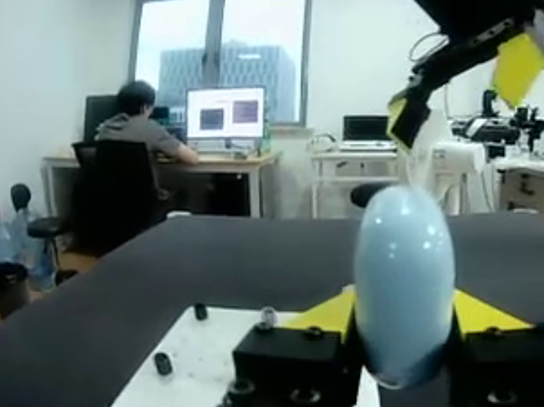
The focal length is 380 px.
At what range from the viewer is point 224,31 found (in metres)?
2.886

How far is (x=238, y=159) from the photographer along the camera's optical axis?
2124mm

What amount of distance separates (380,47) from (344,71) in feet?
1.057

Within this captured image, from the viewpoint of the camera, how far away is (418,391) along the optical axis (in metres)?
0.201

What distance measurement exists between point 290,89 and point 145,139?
1.359m

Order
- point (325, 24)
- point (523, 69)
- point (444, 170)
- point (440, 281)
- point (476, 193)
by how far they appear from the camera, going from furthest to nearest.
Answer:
1. point (325, 24)
2. point (476, 193)
3. point (444, 170)
4. point (523, 69)
5. point (440, 281)

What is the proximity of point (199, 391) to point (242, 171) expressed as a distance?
6.731 feet

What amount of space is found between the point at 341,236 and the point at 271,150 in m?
2.082

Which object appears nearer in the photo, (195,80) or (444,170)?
(444,170)

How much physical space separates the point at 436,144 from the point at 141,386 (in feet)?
3.661

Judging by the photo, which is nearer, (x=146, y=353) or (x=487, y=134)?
(x=146, y=353)

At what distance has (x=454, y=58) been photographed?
259mm

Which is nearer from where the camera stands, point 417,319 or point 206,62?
point 417,319

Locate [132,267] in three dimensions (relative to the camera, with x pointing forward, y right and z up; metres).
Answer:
(0.445, -0.177, -0.080)

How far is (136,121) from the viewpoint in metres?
1.958

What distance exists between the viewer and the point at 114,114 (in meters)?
2.652

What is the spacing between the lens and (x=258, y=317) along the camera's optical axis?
31.4 cm

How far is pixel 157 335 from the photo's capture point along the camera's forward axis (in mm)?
292

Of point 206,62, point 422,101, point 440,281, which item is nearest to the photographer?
point 440,281

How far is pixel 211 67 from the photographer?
2.951 metres

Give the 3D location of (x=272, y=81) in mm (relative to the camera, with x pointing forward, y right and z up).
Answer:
(2860, -20, 930)

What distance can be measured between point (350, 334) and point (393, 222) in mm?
31

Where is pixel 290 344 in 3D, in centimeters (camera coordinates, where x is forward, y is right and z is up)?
(8.6, 0.3, -3.3)
